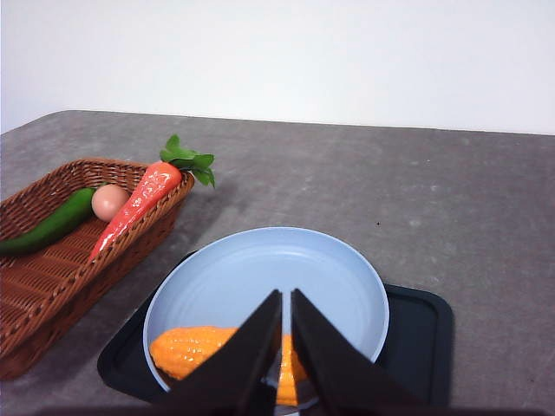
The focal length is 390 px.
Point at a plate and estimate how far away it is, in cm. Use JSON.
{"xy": [220, 283], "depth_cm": 37.9}
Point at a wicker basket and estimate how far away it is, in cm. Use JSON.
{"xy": [48, 277], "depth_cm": 41.1}
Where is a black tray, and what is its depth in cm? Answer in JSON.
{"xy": [414, 355], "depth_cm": 30.2}
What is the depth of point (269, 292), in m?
0.368
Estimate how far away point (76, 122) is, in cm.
84.6
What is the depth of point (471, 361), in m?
0.296
